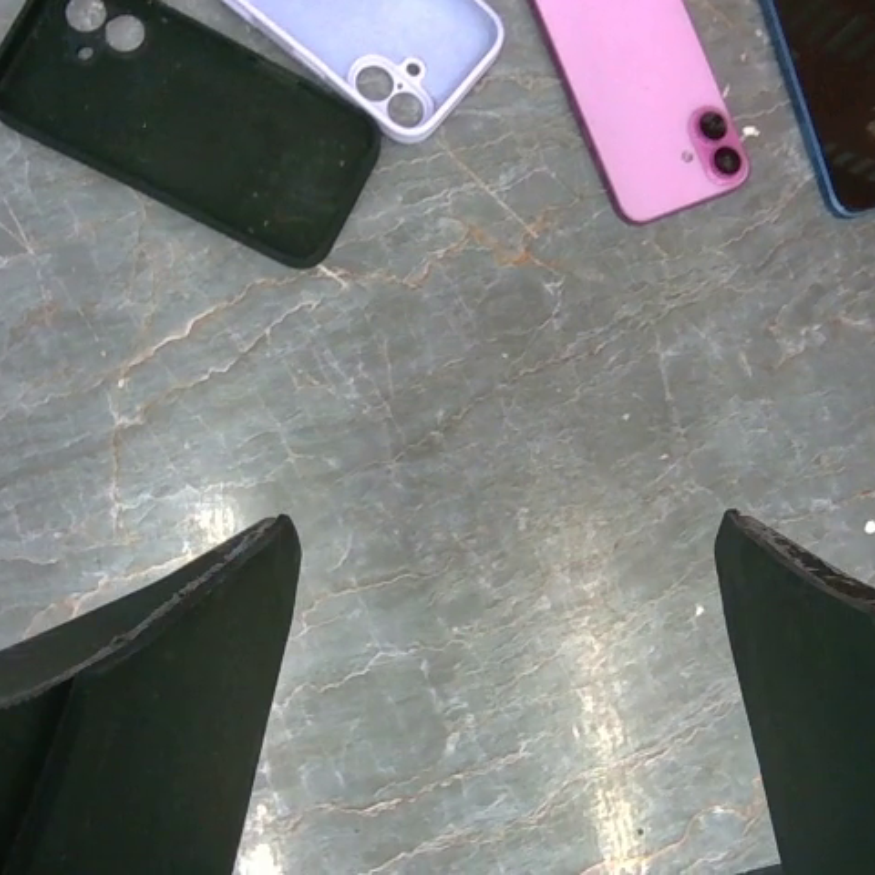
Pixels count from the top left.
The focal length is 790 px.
<question>With pixel x growing to the right, is the gripper's x-coordinate larger or smaller than the purple phone at (626,44)'s in the camera image?</question>
<answer>smaller</answer>
<question>Which side of the blue-edged phone at (844,53), right or left from the camera's view, is farther from the purple phone at (626,44) for a hand to reach in?</question>
<answer>right</answer>
<question>If the black phone case at (223,135) were dragged vertically to the bottom of the photo, would the bottom-left quarter contain it?</question>
<answer>yes</answer>
<question>If you covered the half of the photo that doesn't show the blue-edged phone at (844,53), which half would stay visible, right or left?</question>
<answer>right</answer>
